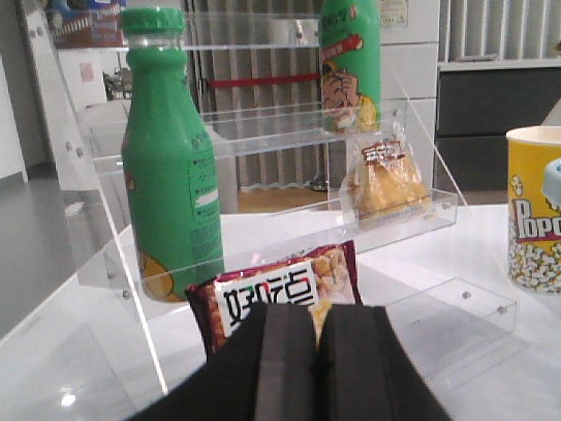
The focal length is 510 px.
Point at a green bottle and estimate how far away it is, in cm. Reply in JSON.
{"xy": [166, 145], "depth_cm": 35.2}
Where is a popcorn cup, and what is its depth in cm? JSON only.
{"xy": [538, 240], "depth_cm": 57.5}
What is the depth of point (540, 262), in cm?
58.3
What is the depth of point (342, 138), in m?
0.53
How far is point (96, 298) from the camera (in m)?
0.63
